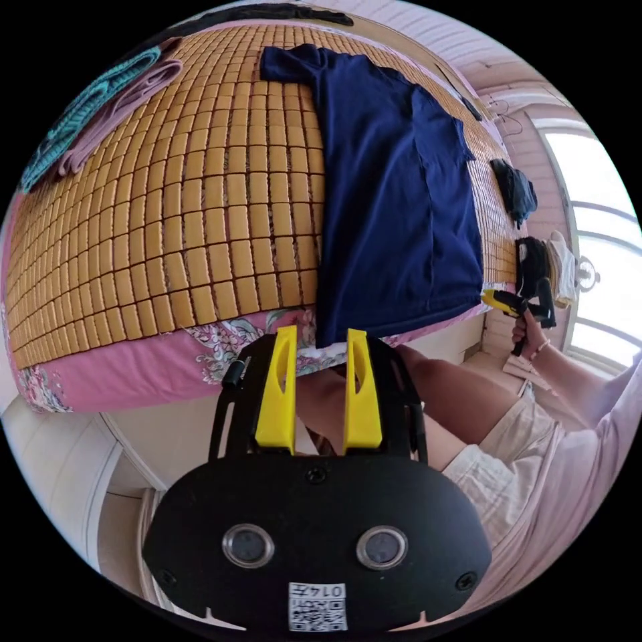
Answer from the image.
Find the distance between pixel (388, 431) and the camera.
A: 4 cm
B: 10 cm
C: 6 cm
C
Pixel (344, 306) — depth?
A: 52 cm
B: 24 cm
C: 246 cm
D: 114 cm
B
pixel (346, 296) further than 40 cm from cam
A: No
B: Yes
A
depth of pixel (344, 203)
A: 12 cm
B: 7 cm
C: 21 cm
C
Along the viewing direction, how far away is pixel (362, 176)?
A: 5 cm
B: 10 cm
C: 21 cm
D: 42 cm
C
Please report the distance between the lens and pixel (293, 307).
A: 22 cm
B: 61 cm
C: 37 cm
A
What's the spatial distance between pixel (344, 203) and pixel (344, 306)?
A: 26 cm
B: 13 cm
B
